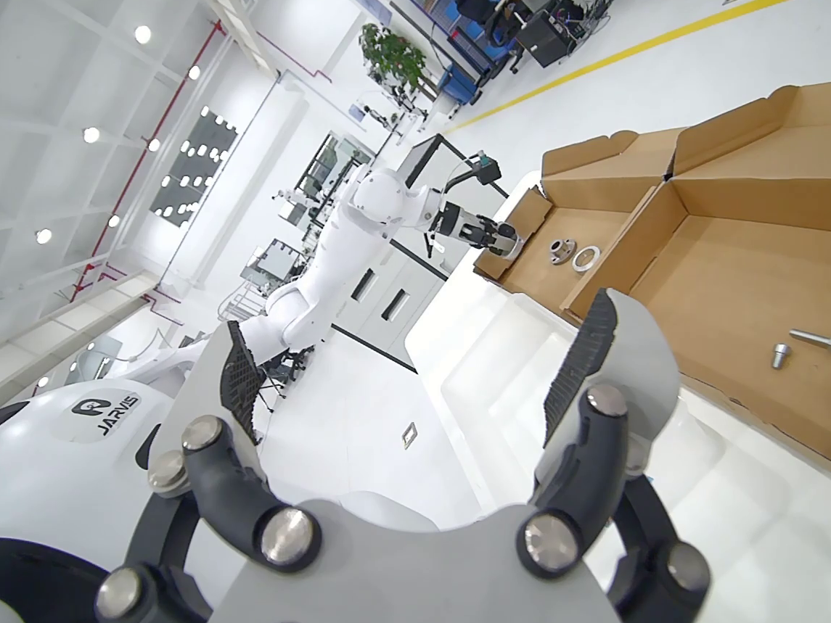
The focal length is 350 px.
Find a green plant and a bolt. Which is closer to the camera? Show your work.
Green plant: at (390, 55), depth: about 489.6 cm
Bolt: at (119, 592), depth: about 5.7 cm
Comparison: 5.7 < 489.6
Answer: bolt
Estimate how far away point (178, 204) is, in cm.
544.2
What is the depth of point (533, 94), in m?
3.549
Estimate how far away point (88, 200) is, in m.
4.382
